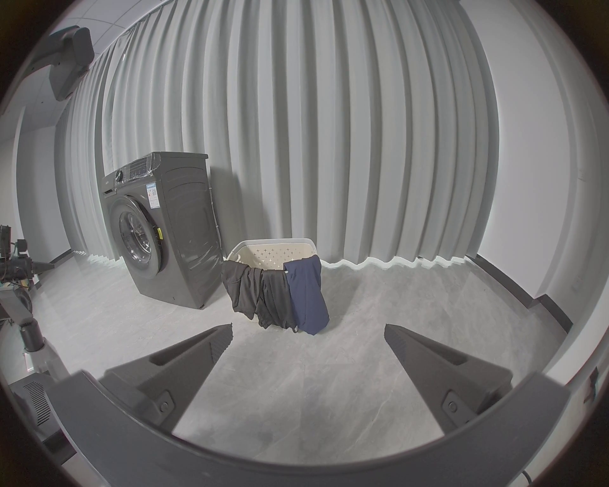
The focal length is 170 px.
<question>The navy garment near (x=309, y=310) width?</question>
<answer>12.1 centimetres</answer>
